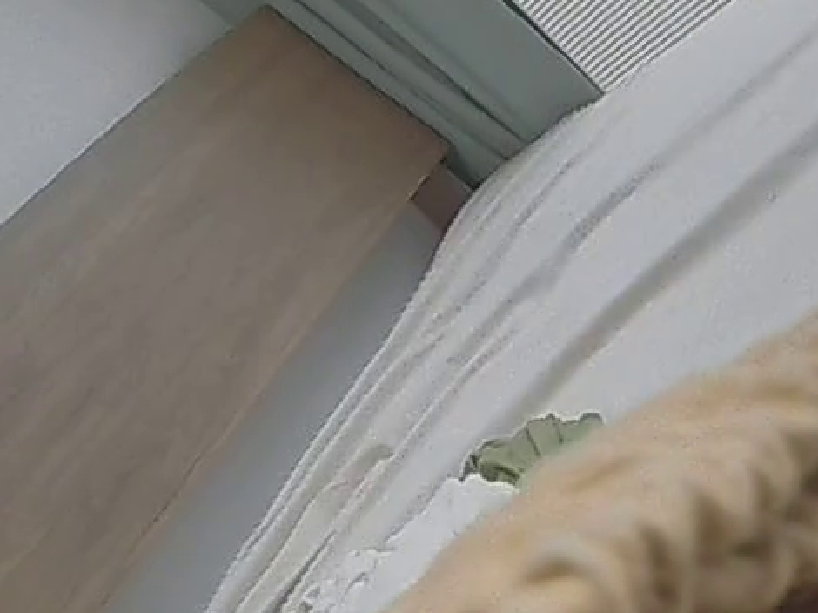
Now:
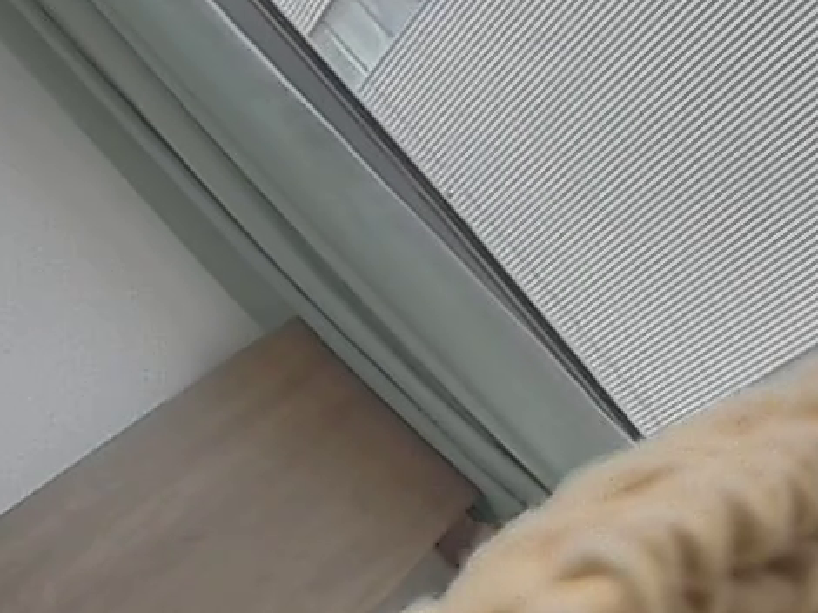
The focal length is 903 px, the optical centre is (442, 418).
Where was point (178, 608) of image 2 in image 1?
[203, 257]
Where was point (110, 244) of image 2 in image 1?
out of view
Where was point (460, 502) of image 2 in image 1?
[435, 153]
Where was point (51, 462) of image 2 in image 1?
[65, 154]
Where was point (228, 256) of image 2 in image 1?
out of view
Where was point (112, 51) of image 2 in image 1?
out of view
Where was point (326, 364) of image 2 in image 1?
[297, 43]
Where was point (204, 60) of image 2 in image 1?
out of view
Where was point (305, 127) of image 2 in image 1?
out of view
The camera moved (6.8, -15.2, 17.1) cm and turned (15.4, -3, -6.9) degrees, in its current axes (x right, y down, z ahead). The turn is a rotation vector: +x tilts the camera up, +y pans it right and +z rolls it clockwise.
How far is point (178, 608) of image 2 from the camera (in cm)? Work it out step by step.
Match in image 1: (203, 257)
Lens distortion: too large to triangulate
Depth by eye: about 104.6 cm
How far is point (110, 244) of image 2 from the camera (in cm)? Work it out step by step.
Match in image 1: out of view, so can't triangulate
Depth by eye: about 130.4 cm
